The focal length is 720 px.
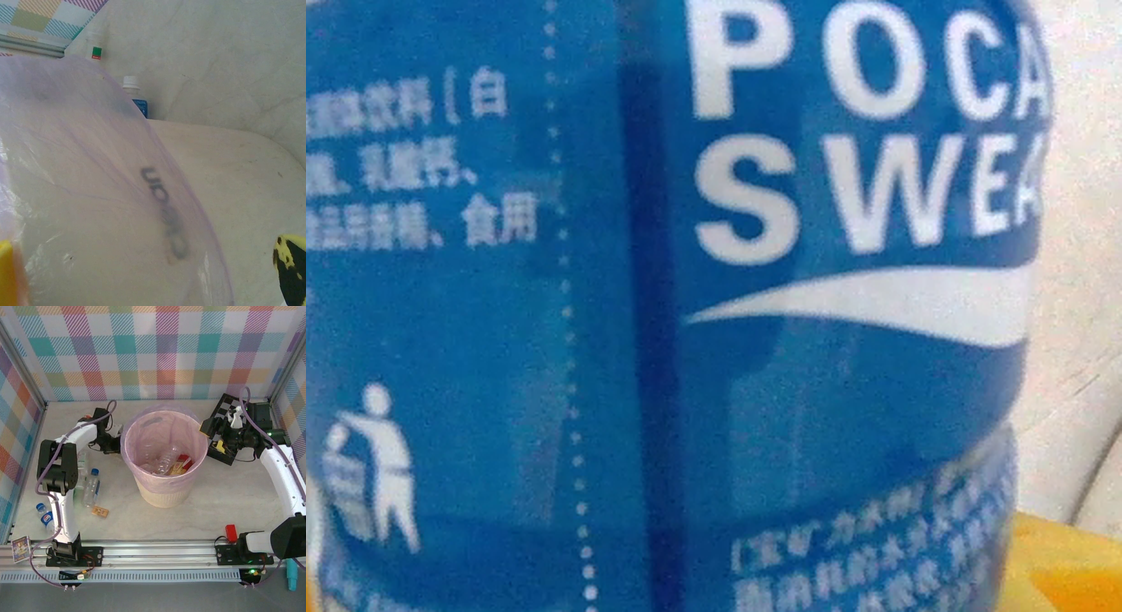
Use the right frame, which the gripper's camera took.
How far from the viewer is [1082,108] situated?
13.7cm

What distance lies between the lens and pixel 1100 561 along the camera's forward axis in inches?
2.88

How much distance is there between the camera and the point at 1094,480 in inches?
6.60

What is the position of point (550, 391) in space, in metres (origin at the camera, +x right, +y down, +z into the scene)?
(-0.012, 0.006, 0.054)

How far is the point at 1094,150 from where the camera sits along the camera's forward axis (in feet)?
0.463

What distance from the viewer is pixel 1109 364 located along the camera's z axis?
6.29 inches

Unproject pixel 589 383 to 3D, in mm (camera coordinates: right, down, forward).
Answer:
(-10, 6, 54)

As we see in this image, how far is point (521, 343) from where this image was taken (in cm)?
5.4

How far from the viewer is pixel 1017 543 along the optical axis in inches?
2.99

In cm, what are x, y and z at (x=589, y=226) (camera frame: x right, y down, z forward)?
(-1.0, -0.6, 5.4)

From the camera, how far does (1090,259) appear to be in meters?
0.148

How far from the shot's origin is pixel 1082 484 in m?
0.166
